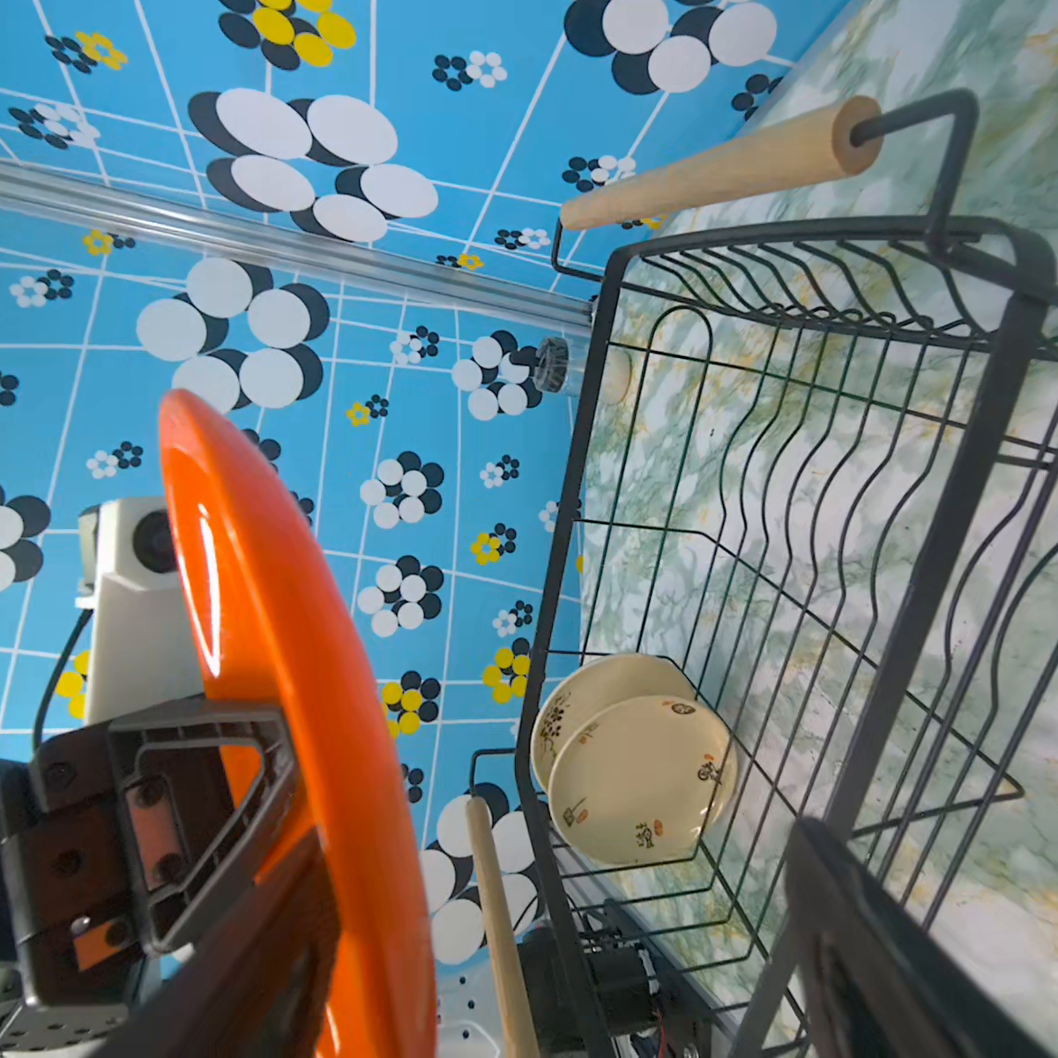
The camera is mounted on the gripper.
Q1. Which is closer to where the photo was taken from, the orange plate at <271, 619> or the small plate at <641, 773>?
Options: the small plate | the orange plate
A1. the orange plate

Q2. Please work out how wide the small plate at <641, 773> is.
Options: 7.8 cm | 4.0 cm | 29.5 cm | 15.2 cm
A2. 15.2 cm

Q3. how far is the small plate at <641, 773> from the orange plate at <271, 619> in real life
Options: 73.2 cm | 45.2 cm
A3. 45.2 cm

